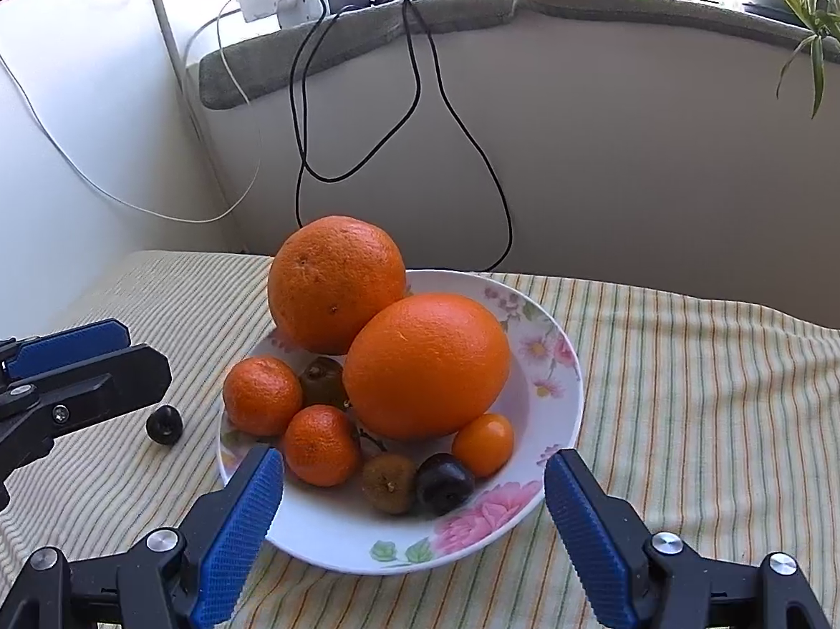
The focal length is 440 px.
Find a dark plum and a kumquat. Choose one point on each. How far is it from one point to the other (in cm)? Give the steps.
Dark plum: pixel (444, 485), depth ≈ 16.0 cm
Kumquat: pixel (483, 446), depth ≈ 17.3 cm
Offset across the image ≈ 2.1 cm
Depth offset = 17.3 − 16.0 = 1.3 cm
Distance = √(offset across the image² + depth offset²) = √(2.1² + 1.3²) = 2.5 cm
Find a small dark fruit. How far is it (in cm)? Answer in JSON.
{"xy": [165, 424], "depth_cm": 23.0}
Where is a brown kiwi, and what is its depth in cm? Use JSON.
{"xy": [390, 485], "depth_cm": 16.9}
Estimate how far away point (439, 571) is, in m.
0.163
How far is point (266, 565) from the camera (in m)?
0.176
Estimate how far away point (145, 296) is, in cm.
37.6
